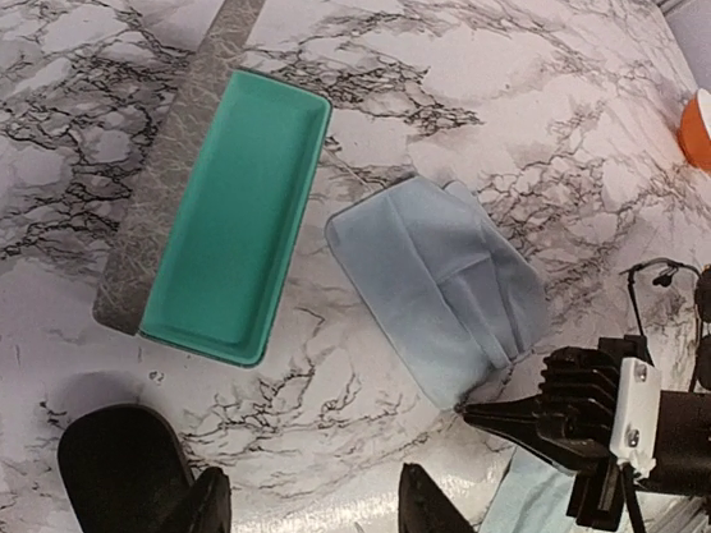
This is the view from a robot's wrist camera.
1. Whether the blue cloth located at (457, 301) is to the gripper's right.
Yep
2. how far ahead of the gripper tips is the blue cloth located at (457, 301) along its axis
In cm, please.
16.1 centimetres
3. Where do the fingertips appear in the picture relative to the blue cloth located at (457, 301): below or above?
Below
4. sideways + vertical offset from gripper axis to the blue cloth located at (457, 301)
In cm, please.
9.0 centimetres to the right / 4.2 centimetres down
